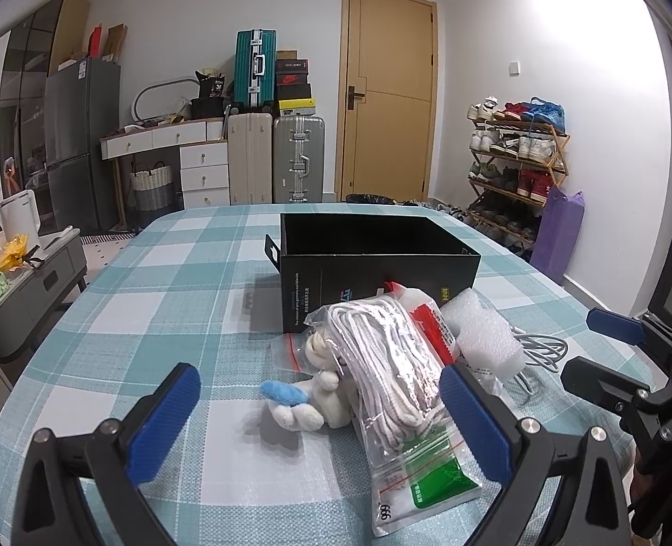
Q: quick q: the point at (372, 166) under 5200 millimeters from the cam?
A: yes
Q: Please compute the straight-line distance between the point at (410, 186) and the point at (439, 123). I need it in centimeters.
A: 70.4 centimeters
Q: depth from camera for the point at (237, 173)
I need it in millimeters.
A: 1770 millimeters
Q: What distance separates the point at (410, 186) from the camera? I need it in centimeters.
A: 259.9 centimeters
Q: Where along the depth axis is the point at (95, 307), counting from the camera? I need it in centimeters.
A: 23.2 centimeters
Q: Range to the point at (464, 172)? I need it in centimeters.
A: 213.9 centimeters
